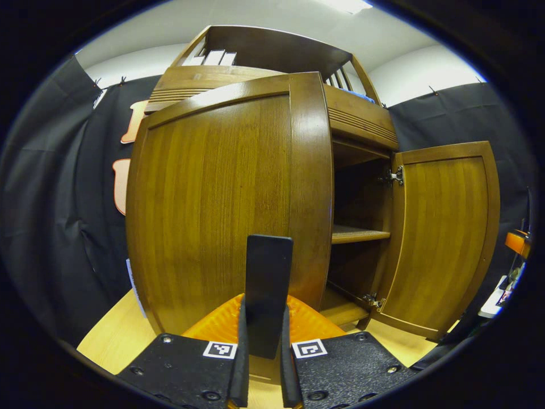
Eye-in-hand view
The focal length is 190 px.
Judge whether the shoe cabinet at <354, 122> lies more than 0.45m away from the camera. Answer yes or no.

no

What's the camera depth reading for the shelf at <357, 234>? Answer in metres. Just the number.

0.369

Quick sanity check: pixel <272, 291> more than 0.05m out from the camera? Answer yes or no.

yes

whats closer to the camera pixel <285, 258> or pixel <260, 224>

pixel <285, 258>

When you look at this photo, can you tell me which of the two, pixel <124, 134> or pixel <247, 145>, is positioned farther away from the camera that took it?

pixel <124, 134>

Quick one: depth of pixel <258, 179>? Answer in metres. Just the number.

0.152

Give me the range from the camera to pixel <209, 167>. Answer in metres. Just the number.

0.164

What distance separates the shoe cabinet at <354, 122> from pixel <209, 167>? Answer in metres. Just the number.

0.308

